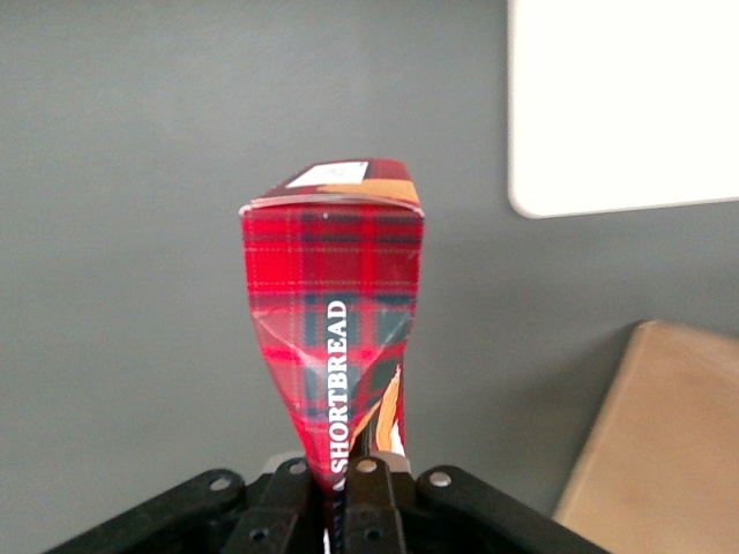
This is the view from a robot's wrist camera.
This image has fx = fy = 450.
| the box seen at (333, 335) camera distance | 10.5cm |
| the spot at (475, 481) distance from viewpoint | 10.8cm |
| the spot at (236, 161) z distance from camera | 49.3cm |
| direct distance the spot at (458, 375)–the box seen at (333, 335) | 50.6cm |
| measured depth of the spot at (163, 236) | 51.4cm |
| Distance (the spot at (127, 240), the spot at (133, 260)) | 2.4cm |
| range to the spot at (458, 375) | 58.4cm |
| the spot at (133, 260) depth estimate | 52.1cm |
